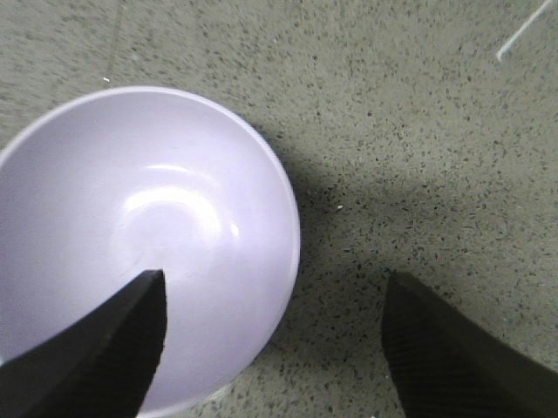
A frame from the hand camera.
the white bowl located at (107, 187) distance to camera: 0.221 meters
